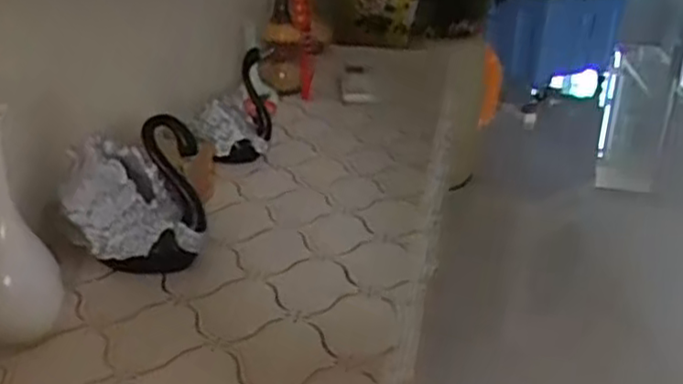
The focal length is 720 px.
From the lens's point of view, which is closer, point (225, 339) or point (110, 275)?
point (225, 339)

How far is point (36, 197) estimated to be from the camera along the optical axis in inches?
26.80

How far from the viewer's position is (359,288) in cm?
64.7

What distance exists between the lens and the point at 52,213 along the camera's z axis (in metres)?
0.68

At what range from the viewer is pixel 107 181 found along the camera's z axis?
24.47 inches

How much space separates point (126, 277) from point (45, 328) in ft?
0.40

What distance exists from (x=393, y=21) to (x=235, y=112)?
76.5cm

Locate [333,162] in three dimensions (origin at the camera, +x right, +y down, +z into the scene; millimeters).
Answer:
(-11, -40, 973)

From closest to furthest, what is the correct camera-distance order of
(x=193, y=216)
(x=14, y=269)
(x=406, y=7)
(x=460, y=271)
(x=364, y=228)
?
(x=14, y=269)
(x=193, y=216)
(x=364, y=228)
(x=460, y=271)
(x=406, y=7)

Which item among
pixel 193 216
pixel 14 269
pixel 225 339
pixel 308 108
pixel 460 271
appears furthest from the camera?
pixel 460 271

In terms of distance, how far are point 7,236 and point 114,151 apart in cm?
15.2

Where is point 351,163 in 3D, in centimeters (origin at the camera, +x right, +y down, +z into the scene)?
(1.3, -3.9, 96.6)

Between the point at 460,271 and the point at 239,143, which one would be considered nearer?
the point at 239,143

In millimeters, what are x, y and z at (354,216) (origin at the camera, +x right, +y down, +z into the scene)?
(14, 26, 770)

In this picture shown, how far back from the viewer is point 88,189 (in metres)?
0.62

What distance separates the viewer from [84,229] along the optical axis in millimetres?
635

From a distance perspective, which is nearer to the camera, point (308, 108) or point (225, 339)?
point (225, 339)

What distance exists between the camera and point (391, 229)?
0.78m

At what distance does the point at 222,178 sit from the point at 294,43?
0.39 meters

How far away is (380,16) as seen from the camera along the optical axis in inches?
61.97

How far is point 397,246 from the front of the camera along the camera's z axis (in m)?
0.72

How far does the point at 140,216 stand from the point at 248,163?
0.931ft

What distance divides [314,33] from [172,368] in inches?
44.02
